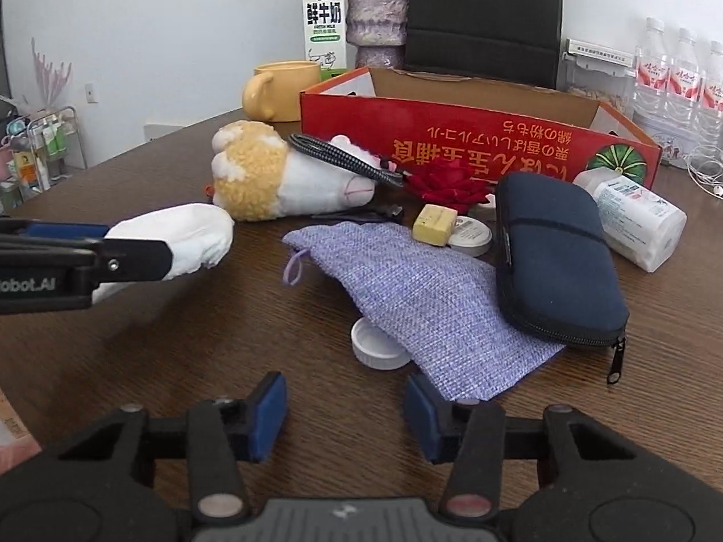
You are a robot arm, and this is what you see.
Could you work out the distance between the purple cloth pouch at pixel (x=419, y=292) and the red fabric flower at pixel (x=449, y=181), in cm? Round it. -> Looks like 13 cm.
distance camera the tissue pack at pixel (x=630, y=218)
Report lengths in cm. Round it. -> About 24 cm.
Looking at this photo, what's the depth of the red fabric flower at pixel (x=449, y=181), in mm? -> Depth: 290 mm.
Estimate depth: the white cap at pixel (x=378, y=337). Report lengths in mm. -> 189 mm.
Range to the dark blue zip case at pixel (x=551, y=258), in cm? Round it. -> It's about 20 cm away.
